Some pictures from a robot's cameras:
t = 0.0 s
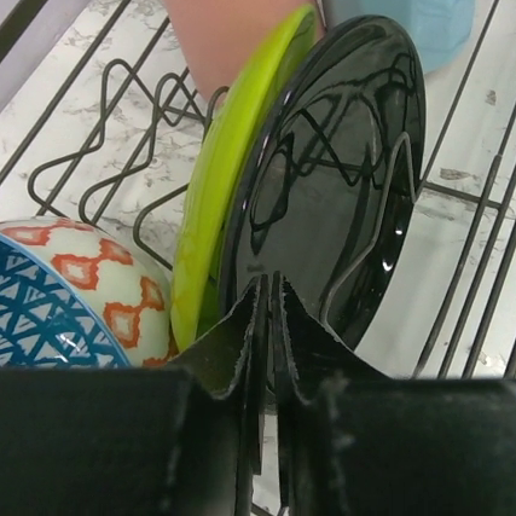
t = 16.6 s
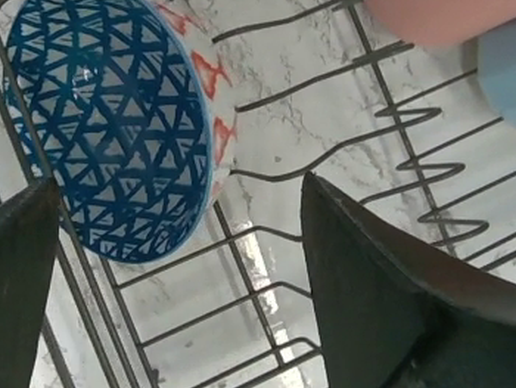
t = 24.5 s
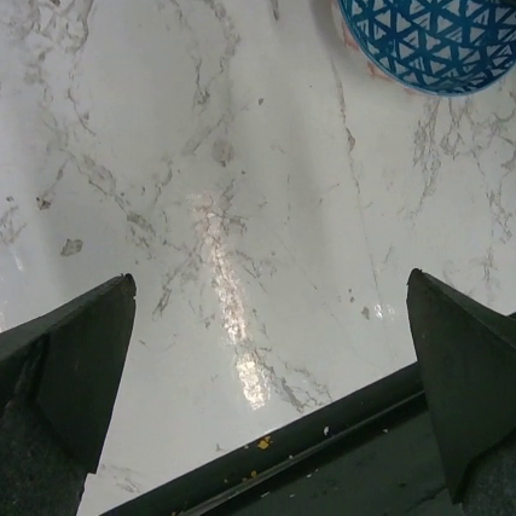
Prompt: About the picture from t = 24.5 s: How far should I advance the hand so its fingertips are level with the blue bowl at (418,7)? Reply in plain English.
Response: 20.2 centimeters.

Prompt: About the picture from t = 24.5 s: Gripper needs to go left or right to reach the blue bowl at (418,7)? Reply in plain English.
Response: I'd say right.

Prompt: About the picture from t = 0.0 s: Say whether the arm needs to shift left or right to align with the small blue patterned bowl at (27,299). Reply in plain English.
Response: Confirmed: left.

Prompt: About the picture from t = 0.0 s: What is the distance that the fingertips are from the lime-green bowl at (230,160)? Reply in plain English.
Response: 4.4 centimeters.

